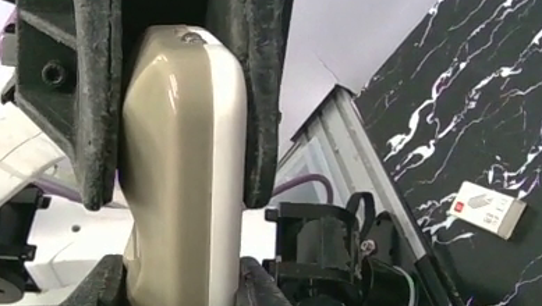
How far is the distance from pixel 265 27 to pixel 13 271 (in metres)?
0.375

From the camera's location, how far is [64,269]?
0.445 m

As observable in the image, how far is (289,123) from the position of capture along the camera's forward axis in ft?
2.610

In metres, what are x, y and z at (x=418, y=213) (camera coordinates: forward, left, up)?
(0.574, -0.135, -0.057)

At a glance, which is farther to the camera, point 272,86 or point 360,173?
point 360,173

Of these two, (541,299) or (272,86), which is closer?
(272,86)

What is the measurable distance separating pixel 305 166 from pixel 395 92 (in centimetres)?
15.1

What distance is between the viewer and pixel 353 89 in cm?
76.2

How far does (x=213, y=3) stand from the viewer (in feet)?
0.537

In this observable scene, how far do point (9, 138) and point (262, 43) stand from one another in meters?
0.241

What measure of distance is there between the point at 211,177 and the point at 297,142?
70.4 centimetres

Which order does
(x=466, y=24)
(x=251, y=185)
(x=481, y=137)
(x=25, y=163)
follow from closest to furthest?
(x=251, y=185)
(x=25, y=163)
(x=481, y=137)
(x=466, y=24)

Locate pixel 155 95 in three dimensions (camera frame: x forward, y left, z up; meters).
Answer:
(0.110, 0.021, 0.010)

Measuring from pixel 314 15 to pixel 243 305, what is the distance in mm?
629

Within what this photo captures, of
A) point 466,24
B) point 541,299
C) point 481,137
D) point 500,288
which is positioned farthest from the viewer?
point 466,24

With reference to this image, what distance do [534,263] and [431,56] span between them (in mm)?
275

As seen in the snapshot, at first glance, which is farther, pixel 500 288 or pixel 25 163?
pixel 500 288

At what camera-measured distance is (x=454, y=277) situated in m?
0.509

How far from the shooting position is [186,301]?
0.363 feet

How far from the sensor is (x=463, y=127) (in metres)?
0.577

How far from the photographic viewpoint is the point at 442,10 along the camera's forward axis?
0.677 m

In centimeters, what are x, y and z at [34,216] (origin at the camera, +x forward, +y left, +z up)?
(46.6, 19.0, -5.1)

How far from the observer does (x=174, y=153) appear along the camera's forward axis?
0.107m
